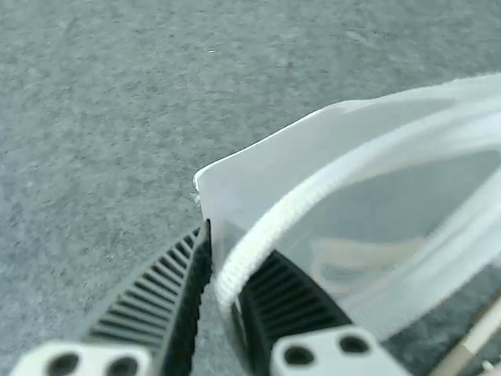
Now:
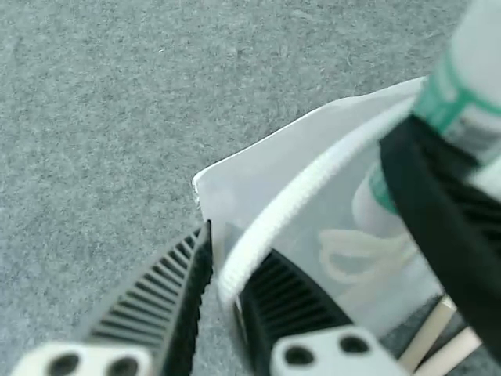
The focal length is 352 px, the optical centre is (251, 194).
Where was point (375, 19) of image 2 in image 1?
[429, 51]
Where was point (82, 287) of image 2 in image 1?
[99, 273]
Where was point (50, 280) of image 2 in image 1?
[68, 261]
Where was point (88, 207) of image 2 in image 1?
[117, 194]
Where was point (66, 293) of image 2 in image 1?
[82, 276]
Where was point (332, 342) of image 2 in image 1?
on the gripper
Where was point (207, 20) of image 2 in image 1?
[261, 29]
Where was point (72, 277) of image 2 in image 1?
[91, 262]
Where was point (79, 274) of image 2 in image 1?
[98, 259]
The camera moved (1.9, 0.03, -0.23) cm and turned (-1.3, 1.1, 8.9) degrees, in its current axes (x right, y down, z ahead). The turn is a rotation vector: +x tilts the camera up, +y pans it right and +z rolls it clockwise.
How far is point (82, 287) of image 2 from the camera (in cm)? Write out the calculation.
Match in image 1: (99, 273)
Lens distortion: small
Corrected for the turn = (99, 273) rotated by (1.3, -1.1, -8.9) degrees = (105, 288)
Disparity in x = 105 - 82 = 23 px
Pixels from centre = 105 - 251 = -146 px
Depth = (focal length * move right - pixels from centre * move ahead) / disparity = (352 * 1.9 - (-146) * (-0.23)) / 23 = (668.8 - 33.58) / 23 = 635.22 / 23 = 27.6 cm
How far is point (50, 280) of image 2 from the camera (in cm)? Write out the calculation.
Match in image 1: (68, 261)
Lens distortion: small
Corrected for the turn = (68, 261) rotated by (1.3, -1.1, -8.9) degrees = (72, 282)
Disparity in x = 72 - 50 = 22 px
Pixels from centre = 72 - 251 = -179 px
Depth = (focal length * move right - pixels from centre * move ahead) / disparity = (352 * 1.9 - (-179) * (-0.23)) / 22 = (668.8 - 41.17) / 22 = 627.63 / 22 = 28.5 cm
